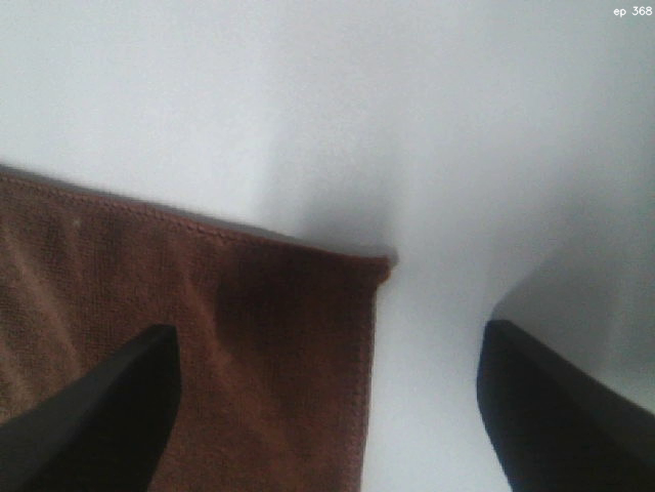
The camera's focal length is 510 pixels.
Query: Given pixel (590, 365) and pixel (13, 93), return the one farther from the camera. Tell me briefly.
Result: That's pixel (13, 93).
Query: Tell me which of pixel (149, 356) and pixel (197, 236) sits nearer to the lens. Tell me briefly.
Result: Pixel (149, 356) is nearer.
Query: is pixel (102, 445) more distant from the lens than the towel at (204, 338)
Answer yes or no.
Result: No
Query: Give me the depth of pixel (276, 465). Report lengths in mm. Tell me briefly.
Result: Its depth is about 143 millimeters.
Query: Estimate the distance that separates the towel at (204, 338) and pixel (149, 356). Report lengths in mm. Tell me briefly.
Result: Close to 37 millimeters.
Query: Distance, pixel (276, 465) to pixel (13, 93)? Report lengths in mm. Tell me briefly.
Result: They're about 121 millimeters apart.
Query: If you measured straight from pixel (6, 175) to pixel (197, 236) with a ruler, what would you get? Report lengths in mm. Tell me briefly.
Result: Approximately 56 millimeters.
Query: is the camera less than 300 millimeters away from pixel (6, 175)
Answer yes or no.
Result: Yes
